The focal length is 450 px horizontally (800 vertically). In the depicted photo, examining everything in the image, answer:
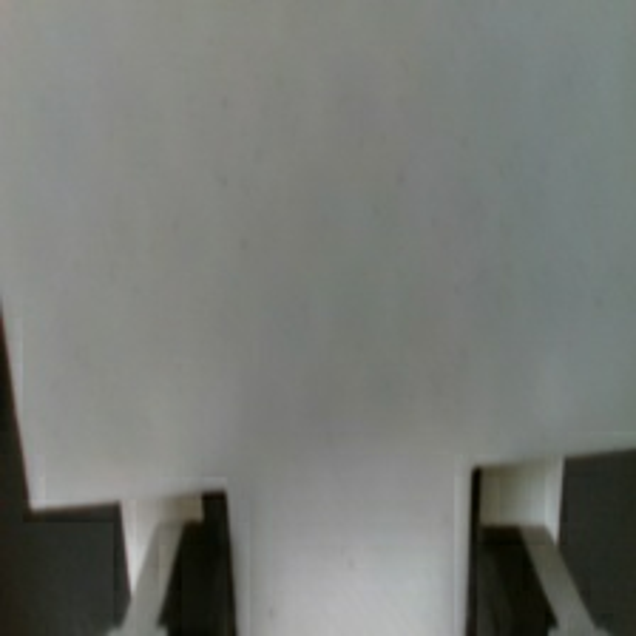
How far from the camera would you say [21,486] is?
4.00 inches

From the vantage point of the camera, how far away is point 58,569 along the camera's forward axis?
0.346 feet

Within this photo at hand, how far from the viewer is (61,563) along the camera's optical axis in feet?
0.346

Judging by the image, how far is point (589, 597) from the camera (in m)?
0.111

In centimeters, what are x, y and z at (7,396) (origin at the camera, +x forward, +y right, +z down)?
(9.8, -6.9, 1.0)

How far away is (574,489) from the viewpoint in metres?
0.106

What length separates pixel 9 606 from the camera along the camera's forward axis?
107mm

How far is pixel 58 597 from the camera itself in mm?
107

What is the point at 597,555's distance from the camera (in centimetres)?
10.9

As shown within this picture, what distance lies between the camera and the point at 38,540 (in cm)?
10.4
